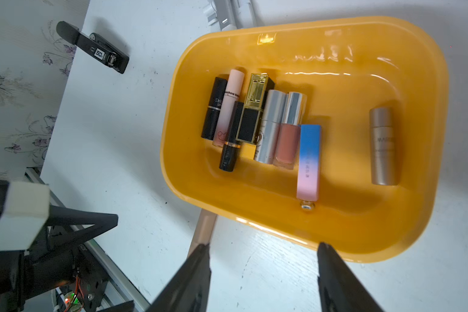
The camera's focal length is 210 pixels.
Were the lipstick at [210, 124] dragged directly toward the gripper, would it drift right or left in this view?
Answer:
right
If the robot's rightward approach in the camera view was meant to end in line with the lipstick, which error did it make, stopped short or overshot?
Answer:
overshot
